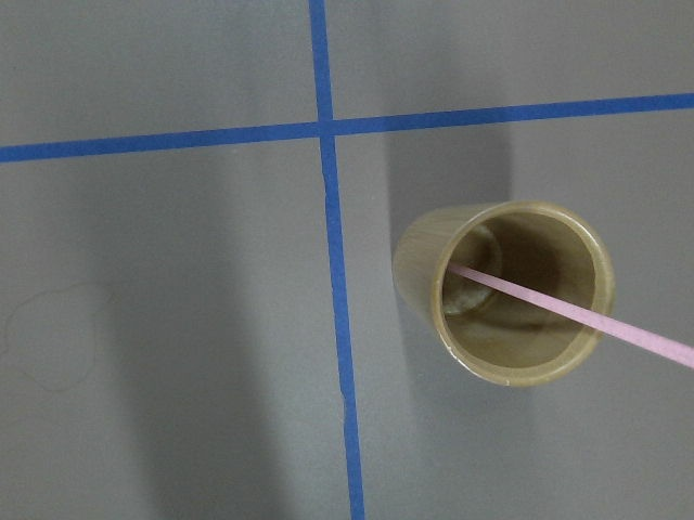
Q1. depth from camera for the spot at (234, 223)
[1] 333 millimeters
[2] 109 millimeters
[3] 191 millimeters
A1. [1] 333 millimeters

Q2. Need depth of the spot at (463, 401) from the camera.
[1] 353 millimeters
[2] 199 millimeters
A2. [1] 353 millimeters

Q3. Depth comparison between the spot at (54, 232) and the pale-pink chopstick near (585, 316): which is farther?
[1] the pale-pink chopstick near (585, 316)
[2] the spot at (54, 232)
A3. [2] the spot at (54, 232)

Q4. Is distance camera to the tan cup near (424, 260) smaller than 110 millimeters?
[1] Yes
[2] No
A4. [2] No

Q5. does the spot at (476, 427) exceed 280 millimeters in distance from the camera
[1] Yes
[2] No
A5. [1] Yes

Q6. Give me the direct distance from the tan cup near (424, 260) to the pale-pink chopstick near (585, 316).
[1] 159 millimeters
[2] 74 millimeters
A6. [2] 74 millimeters

